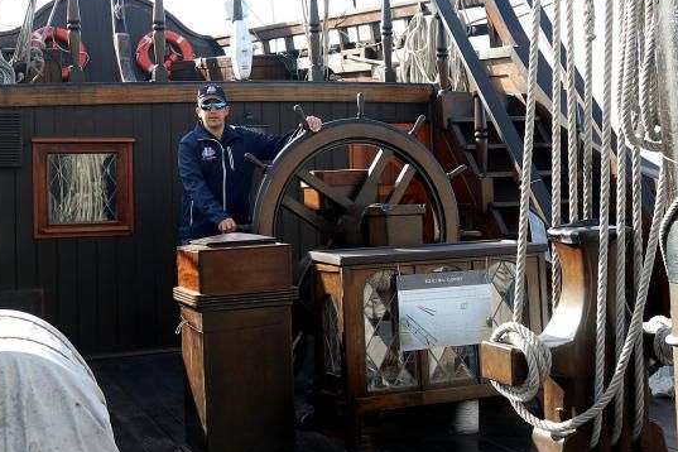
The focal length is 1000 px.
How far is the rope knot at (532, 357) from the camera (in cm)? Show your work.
Edge pixels: (515, 320), (515, 402)
Physical span ≈ 19.5 cm
Span in pixels = 402 - 320 = 82 px
Distance = focal length × physical span / span in pixels = 1000 × 19.5 / 82 = 237.8 cm
